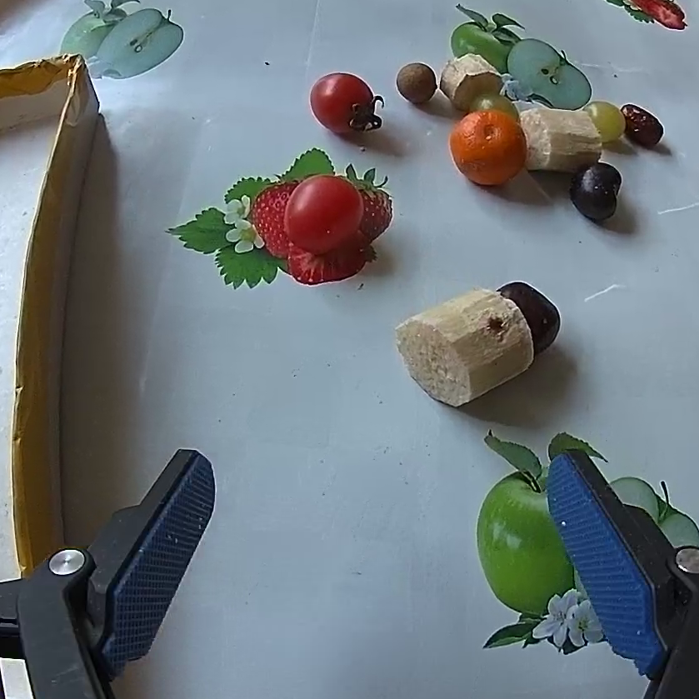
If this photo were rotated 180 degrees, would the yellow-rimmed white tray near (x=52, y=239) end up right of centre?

yes

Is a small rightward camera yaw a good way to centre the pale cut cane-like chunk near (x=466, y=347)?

yes

